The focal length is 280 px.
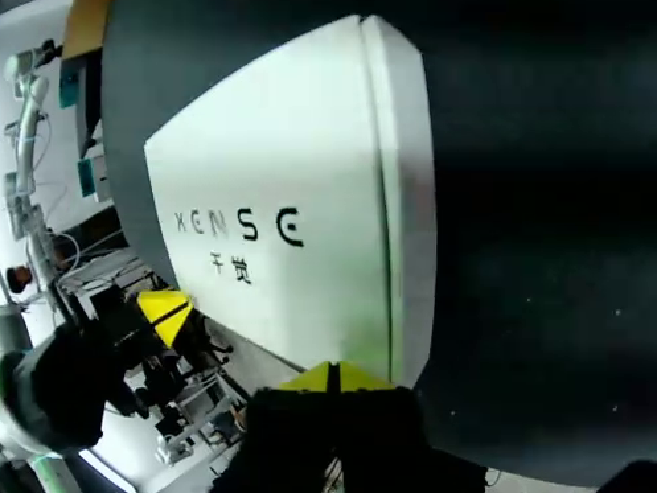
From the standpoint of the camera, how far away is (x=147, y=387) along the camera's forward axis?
2017 mm

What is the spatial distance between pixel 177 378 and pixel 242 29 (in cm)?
274.2

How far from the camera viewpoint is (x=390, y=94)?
0.064 meters

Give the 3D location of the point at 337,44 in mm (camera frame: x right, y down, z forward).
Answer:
(3, -58, 63)

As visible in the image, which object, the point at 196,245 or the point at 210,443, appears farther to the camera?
the point at 210,443

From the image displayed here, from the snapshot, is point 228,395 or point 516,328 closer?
point 516,328

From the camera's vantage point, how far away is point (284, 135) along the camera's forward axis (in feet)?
0.281

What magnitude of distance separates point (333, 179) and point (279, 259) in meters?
0.044

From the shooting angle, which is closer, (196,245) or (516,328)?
(516,328)

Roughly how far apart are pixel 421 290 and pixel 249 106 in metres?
0.093

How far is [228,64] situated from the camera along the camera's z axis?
145mm

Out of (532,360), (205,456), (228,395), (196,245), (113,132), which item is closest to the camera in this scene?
(532,360)

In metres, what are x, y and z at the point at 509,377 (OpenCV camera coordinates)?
(0.090, 0.064, 0.105)

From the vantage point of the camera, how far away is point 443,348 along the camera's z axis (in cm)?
12.5

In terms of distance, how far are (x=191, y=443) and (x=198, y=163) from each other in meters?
4.293

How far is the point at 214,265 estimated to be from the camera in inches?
5.85

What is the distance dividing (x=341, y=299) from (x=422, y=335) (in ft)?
0.133

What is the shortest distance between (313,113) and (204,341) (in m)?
2.809

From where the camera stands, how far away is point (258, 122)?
9.1 centimetres

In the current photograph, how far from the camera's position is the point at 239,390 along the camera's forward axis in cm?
270.6

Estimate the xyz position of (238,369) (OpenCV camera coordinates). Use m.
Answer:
(-0.927, 1.257, 2.544)

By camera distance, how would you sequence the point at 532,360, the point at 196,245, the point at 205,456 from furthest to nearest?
1. the point at 205,456
2. the point at 196,245
3. the point at 532,360

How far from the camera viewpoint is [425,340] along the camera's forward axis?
0.112 m
